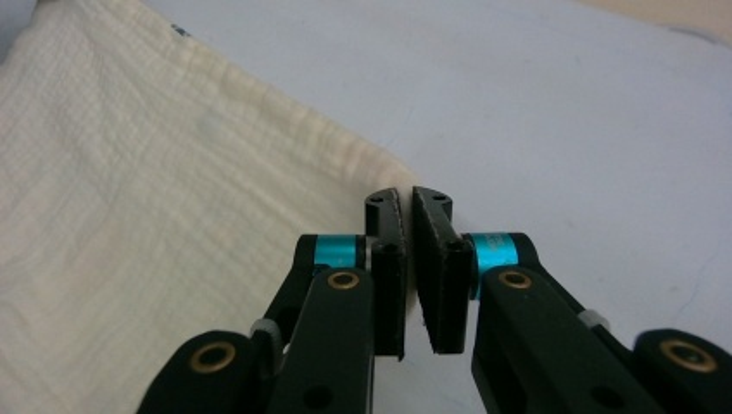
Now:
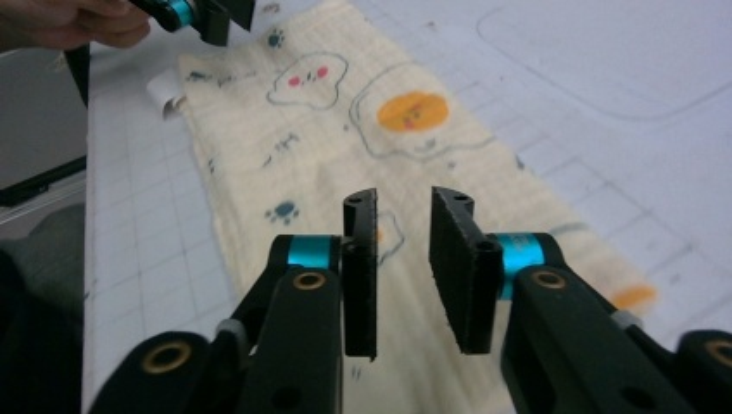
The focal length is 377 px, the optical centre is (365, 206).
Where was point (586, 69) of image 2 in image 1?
[208, 192]
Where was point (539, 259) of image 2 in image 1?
on the gripper
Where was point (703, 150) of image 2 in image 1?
hidden
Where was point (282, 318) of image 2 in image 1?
on the gripper
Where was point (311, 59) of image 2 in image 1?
out of view
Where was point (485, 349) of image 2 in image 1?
on the gripper
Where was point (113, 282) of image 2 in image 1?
out of view
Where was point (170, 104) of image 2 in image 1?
out of view
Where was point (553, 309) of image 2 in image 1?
on the gripper
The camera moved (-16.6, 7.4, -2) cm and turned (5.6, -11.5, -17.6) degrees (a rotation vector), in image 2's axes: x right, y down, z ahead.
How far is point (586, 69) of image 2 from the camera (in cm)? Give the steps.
In image 1: (208, 192)
Lens distortion: small
Without the rotation = (208, 192) rotated by (-5.6, 11.5, 17.6) degrees = (296, 195)
Shift in x = 296 - 586 = -290 px
Pixels from centre = 296 - 365 = -69 px
Depth = (focal length * move right - pixels from centre * move ahead) / shift = (377 * (-16.6) - (-69) * (-2)) / (-290) = (-6258.2 - 138) / (-290) = -6396.2 / (-290) = 22.1 cm
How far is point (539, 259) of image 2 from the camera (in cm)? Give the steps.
In image 1: it moves with the camera, so can't triangulate
Depth ~ 7.6 cm
